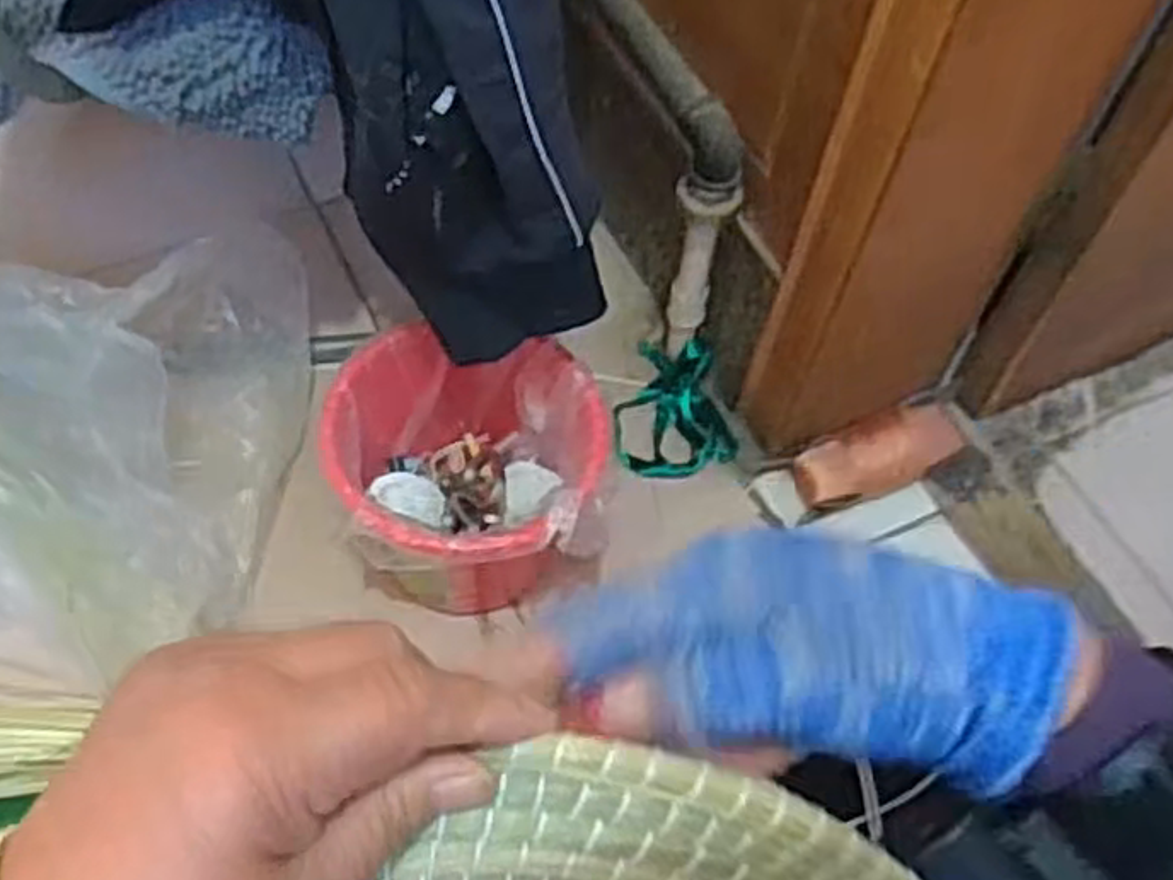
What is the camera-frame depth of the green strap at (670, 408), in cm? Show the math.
Opposite edges: (690, 338), (689, 479)
Actual size across the line of sight ≈ 13.5 cm
Apparent size = √((690 − 689)² + (479 − 338)²) = 141 px
Focal length ≈ 1140 px
Depth = focal length × actual size ÷ apparent size = 1140 × 13.5 ÷ 141 = 109.1 cm
